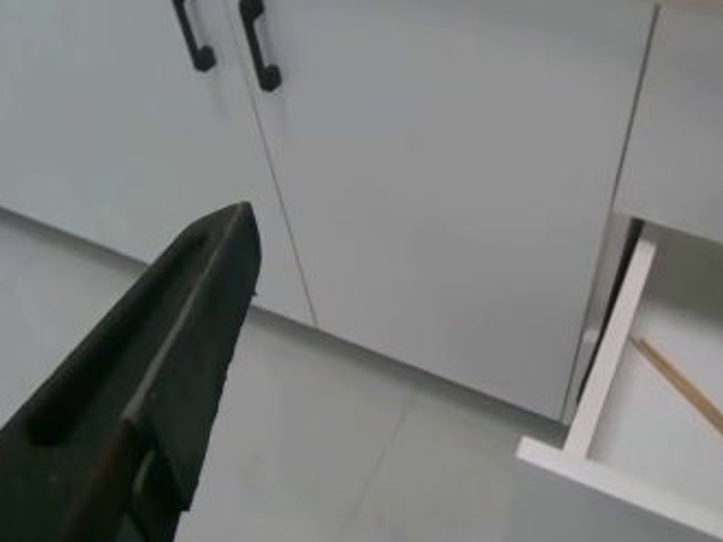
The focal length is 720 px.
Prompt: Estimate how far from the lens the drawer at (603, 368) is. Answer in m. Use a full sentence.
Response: The range from the camera to the drawer at (603, 368) is 0.580 metres.

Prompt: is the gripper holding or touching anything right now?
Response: no, it doesn't look like it's holding or touching anything.

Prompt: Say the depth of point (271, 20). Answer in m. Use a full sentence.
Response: Relative to the camera, point (271, 20) sits at a depth of 0.665 metres.

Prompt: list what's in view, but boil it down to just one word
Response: cabinets

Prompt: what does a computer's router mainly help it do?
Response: connect to other networks

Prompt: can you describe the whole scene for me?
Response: a dark gripper finger reaches in from the lower left, in front of pale cabinet doors with black handles. on the right a drawer is open with something thin and wooden inside. the floor below is light grey.

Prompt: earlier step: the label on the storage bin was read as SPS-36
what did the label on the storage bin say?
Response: it said SPS-36.

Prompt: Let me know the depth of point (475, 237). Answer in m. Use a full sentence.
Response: From the look of it, point (475, 237) is 0.763 metres from the camera.

